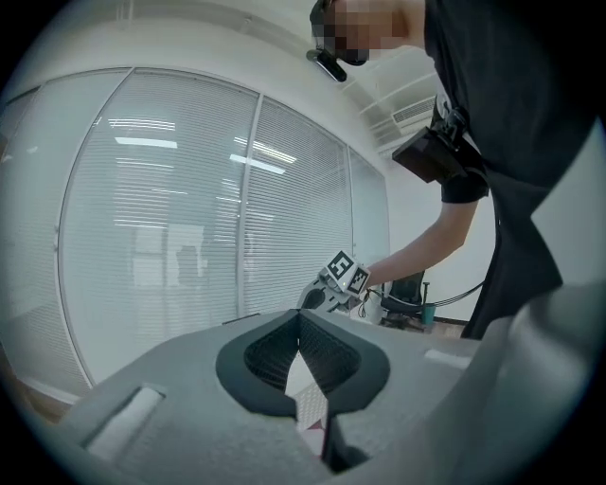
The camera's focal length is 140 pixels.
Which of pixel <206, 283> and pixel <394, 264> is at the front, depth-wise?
pixel <394, 264>
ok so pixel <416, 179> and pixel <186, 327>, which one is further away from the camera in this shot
pixel <416, 179>
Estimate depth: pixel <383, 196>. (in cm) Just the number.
199.2
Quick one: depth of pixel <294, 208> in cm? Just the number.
103.3
